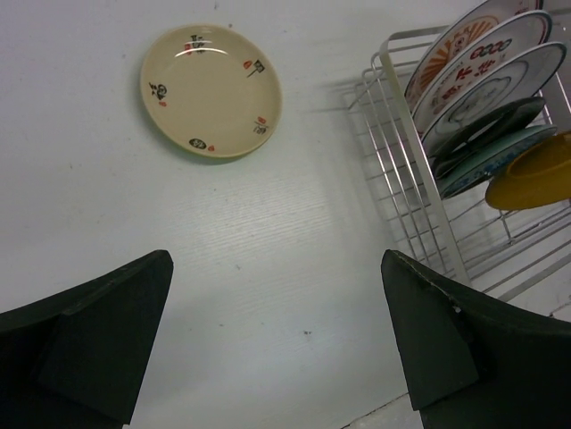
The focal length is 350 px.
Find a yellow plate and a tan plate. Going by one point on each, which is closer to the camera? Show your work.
Yellow plate: pixel (536, 180), depth ≈ 34.5 cm
Tan plate: pixel (211, 91), depth ≈ 38.6 cm
Depths: 34.5 < 38.6
Closer to the camera: yellow plate
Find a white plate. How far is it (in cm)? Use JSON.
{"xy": [524, 31], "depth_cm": 35.3}
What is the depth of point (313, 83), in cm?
44.5
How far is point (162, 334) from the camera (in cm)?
34.0
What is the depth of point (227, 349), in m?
0.36
